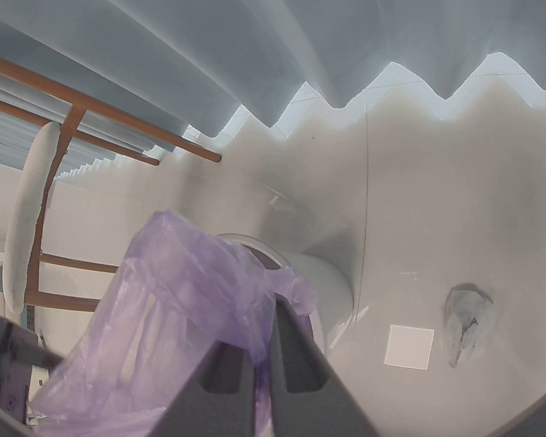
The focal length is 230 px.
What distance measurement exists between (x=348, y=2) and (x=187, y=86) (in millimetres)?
390

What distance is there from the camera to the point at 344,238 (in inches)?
17.50

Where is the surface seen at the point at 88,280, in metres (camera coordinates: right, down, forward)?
(-1.015, 0.379, 1.083)

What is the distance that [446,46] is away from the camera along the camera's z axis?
0.225 m

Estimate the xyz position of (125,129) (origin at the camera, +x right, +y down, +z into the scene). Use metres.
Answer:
(-0.459, -0.263, 0.613)

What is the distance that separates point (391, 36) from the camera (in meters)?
0.308

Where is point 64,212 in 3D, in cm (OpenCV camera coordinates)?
(-185.2, 1.2, 165.3)

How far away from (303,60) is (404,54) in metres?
0.199

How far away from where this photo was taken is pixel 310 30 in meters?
0.252

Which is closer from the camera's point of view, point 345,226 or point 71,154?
point 345,226

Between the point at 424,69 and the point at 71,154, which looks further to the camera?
the point at 71,154

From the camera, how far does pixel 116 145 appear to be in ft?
2.241

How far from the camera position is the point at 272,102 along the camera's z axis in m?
0.476

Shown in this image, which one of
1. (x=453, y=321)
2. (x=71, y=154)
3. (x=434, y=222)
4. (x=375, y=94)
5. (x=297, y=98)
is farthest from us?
(x=71, y=154)

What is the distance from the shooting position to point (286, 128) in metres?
0.549

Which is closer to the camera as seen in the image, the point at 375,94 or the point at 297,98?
the point at 375,94

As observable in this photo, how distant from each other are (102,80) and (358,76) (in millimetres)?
533

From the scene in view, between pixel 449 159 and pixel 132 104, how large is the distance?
0.696 meters

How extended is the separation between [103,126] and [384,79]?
2.589 ft

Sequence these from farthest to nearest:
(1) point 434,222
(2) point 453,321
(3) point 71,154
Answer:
(3) point 71,154
(1) point 434,222
(2) point 453,321

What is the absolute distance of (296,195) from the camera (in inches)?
20.07

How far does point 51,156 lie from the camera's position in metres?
0.299

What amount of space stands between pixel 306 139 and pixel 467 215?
1.188 feet
